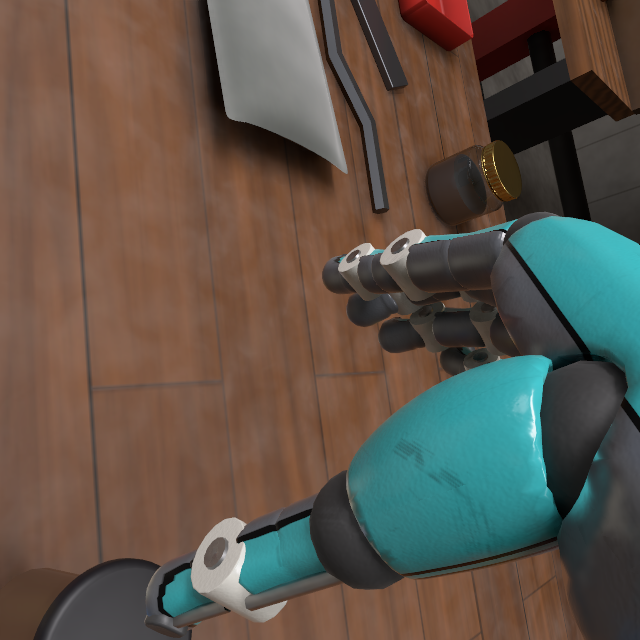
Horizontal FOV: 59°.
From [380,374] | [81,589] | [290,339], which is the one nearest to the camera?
[81,589]

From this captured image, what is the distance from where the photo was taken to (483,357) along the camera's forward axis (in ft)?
0.425

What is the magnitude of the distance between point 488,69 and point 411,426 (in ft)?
9.601

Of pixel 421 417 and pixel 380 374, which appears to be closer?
pixel 421 417

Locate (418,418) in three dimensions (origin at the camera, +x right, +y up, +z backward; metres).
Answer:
(0.011, -0.011, -0.062)

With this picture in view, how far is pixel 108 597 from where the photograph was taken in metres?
0.257

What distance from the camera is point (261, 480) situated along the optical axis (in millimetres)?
517

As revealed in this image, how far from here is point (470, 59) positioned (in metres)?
1.074

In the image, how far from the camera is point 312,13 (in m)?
0.730

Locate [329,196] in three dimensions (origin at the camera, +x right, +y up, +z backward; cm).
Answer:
(1.1, 14.7, -67.6)

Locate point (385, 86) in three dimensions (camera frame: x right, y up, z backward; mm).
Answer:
(95, 338, -823)

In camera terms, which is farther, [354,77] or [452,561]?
[354,77]

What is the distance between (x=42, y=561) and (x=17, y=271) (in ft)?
0.649

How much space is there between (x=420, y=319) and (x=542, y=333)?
7.1cm

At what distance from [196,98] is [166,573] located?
543 mm

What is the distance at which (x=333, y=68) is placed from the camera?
72.8 cm

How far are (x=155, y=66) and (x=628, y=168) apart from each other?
4.014 meters

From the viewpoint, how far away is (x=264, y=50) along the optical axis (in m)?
0.566

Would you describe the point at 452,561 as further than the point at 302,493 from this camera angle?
No

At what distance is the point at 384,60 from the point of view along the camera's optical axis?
814 mm

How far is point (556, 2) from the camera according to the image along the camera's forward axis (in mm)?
1389

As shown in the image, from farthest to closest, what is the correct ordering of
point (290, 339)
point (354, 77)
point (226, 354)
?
point (354, 77) > point (290, 339) > point (226, 354)

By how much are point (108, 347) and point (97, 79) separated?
230mm
